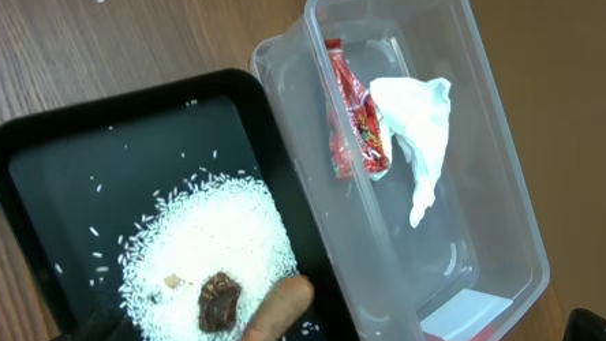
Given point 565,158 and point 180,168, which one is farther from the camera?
point 565,158

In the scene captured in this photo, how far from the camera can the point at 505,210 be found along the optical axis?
1.419 ft

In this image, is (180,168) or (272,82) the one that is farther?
(272,82)

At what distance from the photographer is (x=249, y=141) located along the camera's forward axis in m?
0.39

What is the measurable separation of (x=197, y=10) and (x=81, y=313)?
248 mm

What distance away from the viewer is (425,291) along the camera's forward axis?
0.46m

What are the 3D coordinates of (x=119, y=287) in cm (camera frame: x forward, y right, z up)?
(32.6, -12.8, -8.3)

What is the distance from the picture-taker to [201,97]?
0.37 m

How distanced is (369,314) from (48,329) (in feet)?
0.85

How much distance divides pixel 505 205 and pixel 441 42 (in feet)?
0.58

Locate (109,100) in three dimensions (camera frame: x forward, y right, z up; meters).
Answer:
(0.312, -0.128, 0.047)

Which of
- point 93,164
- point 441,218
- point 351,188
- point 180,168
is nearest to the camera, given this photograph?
point 93,164

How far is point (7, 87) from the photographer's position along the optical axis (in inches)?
12.29

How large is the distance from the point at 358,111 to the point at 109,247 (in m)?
0.24

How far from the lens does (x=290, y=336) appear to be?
0.38 m

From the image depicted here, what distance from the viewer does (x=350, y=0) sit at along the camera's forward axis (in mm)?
346

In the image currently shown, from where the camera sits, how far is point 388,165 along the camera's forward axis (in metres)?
0.43

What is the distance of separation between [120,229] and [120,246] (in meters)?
0.01

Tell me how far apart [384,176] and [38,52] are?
306 millimetres

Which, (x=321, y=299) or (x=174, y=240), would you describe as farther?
(x=321, y=299)

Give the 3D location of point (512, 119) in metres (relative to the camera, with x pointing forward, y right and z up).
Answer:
(0.566, 0.281, 0.069)

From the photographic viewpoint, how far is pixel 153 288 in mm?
336

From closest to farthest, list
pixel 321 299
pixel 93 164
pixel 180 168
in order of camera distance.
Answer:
pixel 93 164 → pixel 180 168 → pixel 321 299
